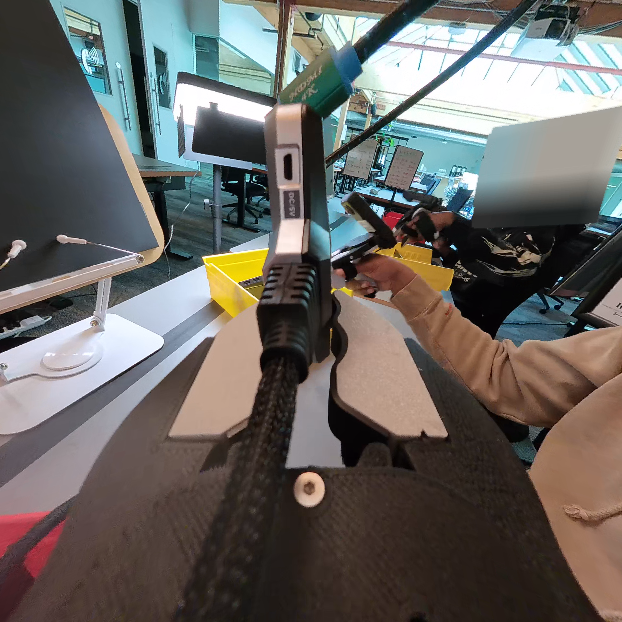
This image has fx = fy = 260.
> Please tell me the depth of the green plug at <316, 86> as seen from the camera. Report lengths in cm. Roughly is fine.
9cm
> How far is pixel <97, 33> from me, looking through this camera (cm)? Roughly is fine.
354cm
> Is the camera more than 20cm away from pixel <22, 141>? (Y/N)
Y
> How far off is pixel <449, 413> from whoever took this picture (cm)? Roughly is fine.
7cm
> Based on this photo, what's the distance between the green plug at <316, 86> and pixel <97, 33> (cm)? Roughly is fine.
583cm
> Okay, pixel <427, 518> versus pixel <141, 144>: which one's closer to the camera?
Pixel <427, 518>
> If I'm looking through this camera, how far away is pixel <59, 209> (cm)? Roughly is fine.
33cm
